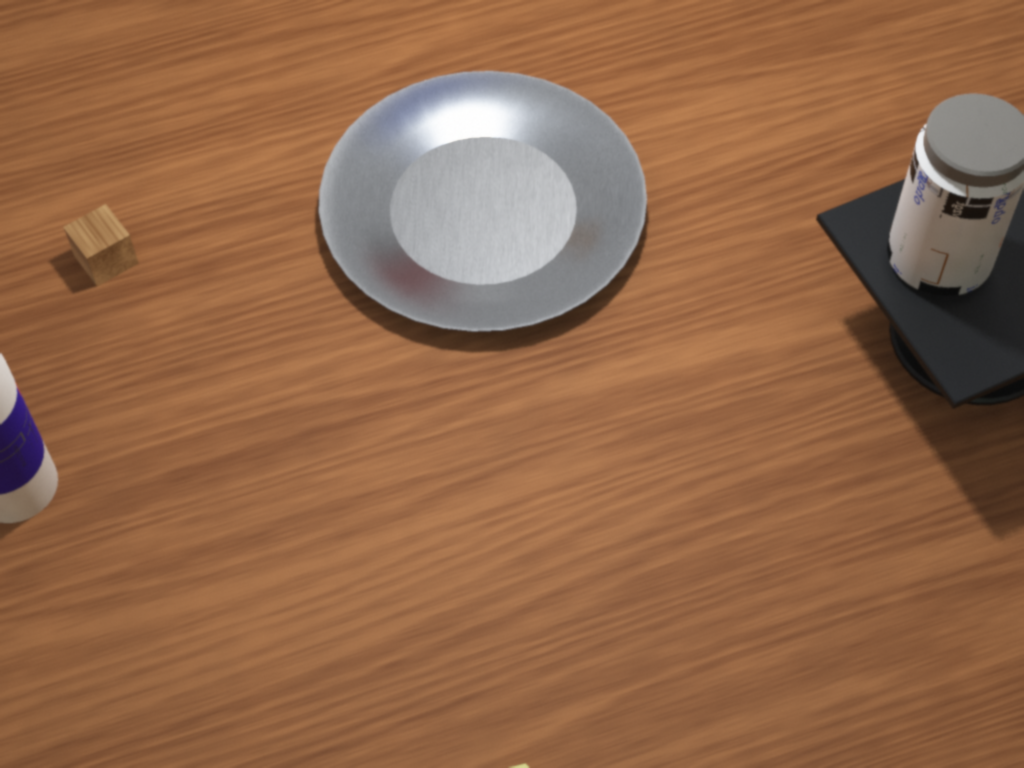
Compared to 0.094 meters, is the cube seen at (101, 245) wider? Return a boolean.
False

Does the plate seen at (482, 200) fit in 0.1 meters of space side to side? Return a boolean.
False

